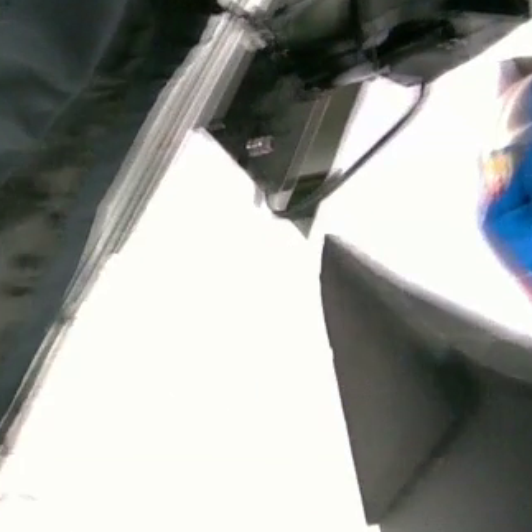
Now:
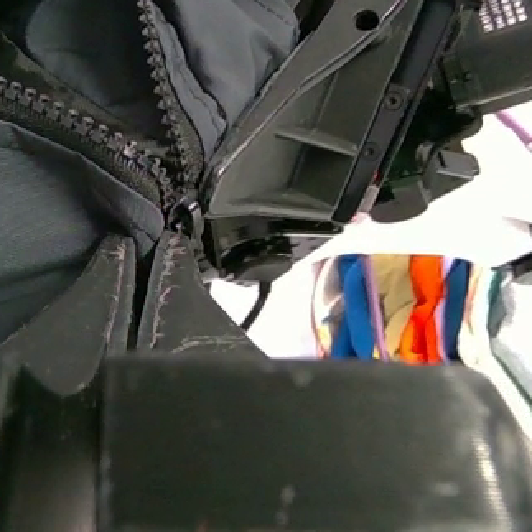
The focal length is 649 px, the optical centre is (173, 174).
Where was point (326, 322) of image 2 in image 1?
[509, 150]
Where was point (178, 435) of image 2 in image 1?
on the gripper
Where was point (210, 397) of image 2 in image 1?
on the gripper
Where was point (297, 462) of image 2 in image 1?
on the gripper
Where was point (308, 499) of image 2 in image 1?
on the gripper
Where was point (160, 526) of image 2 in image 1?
on the gripper
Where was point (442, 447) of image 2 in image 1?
on the gripper
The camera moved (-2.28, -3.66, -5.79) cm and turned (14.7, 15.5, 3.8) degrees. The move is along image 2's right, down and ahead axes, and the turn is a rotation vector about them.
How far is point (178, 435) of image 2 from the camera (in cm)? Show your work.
Match in image 1: it moves with the camera, so can't triangulate
Estimated depth ≈ 3.2 cm
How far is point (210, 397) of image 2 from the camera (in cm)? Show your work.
Match in image 1: it moves with the camera, so can't triangulate
Estimated depth ≈ 3.3 cm
